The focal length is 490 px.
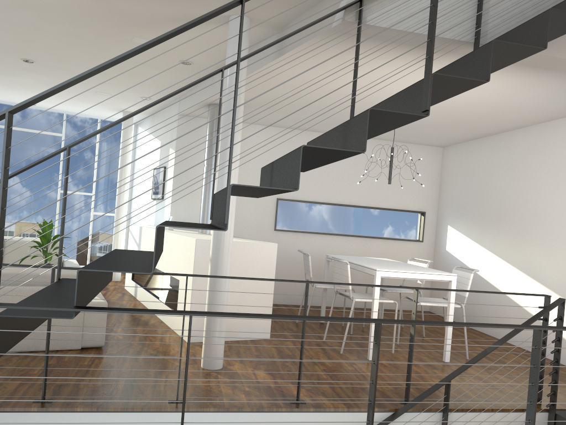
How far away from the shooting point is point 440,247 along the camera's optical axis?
641 cm

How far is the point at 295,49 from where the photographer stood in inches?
129

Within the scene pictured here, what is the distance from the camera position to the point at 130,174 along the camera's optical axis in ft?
26.1

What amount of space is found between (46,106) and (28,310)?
6234 mm

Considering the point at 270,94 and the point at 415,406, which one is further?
the point at 270,94

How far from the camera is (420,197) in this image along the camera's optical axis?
651 cm

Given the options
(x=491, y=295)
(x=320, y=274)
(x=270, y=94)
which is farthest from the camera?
(x=320, y=274)

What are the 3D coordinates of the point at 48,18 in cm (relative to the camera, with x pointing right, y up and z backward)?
(-175, 154, -365)

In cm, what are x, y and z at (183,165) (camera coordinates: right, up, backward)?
(-119, 71, -587)

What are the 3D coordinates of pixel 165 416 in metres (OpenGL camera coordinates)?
(-0.63, -1.02, -2.61)

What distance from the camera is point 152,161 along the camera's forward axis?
6.83 m

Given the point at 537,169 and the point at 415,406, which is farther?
the point at 537,169

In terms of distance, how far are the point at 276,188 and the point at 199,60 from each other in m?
2.98

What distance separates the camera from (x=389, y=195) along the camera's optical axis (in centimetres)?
642

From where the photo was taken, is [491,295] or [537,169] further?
[491,295]

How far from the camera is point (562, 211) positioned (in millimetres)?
4415

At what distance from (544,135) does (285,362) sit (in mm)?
3305

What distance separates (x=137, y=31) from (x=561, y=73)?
10.1 ft

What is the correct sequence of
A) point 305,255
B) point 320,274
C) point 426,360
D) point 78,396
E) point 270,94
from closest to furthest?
point 78,396
point 426,360
point 270,94
point 305,255
point 320,274

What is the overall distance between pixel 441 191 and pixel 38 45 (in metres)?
4.92

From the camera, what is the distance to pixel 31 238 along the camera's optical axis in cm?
735

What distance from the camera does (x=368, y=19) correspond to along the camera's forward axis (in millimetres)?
2786

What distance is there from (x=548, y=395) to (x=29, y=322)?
9.73ft
